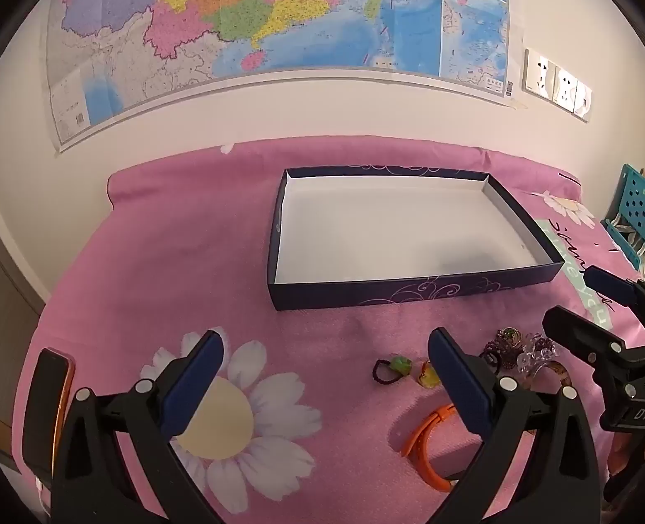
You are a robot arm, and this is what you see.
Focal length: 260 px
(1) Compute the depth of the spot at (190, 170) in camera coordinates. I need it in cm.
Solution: 35.7 centimeters
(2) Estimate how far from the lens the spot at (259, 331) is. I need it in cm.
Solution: 18.2 centimeters
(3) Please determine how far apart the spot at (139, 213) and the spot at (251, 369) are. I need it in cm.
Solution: 31.6 centimeters
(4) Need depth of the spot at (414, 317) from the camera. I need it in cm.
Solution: 18.7 centimeters
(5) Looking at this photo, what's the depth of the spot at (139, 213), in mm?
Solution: 314 millimeters
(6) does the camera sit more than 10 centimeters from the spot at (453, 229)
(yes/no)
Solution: yes
